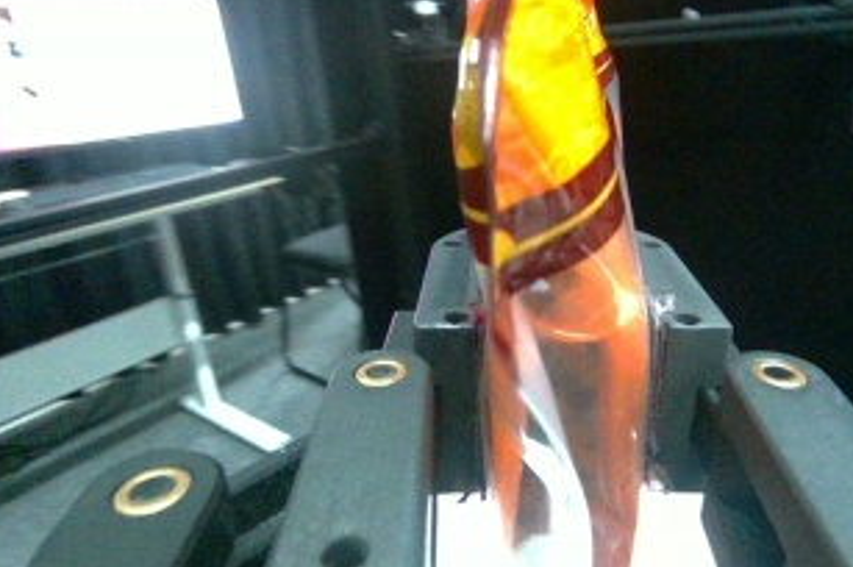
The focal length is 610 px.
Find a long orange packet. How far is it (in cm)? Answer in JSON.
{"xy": [534, 112], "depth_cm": 6.9}
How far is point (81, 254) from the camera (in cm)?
179.3
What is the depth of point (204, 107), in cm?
164.8
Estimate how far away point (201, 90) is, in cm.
163.7
